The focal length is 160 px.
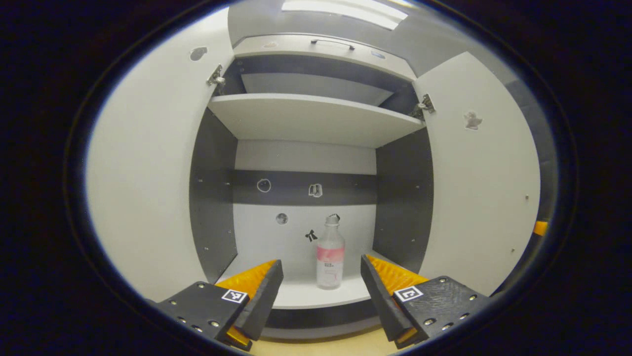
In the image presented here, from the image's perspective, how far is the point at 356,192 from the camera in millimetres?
511

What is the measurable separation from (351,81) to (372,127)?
168 mm

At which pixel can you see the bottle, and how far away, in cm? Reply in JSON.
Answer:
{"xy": [330, 252], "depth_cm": 27.5}

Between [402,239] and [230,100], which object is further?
[402,239]

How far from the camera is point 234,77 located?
0.881 ft

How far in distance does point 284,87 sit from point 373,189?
47.7 centimetres

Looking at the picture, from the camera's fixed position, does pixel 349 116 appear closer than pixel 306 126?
Yes

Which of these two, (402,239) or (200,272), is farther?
(402,239)

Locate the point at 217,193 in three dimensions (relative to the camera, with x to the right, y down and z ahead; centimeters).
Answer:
(-23.6, 3.5, 32.6)

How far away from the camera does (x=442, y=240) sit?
22.3 cm

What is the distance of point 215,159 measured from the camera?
306 mm

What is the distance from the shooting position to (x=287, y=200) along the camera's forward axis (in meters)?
0.470

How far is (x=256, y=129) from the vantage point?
0.380 m

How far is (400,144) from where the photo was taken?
0.407m

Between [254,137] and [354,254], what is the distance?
548 mm

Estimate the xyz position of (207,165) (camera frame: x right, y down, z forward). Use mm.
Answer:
(-221, -36, 268)

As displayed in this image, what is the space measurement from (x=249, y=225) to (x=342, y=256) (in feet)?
1.005

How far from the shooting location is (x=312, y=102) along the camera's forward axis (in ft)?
0.856
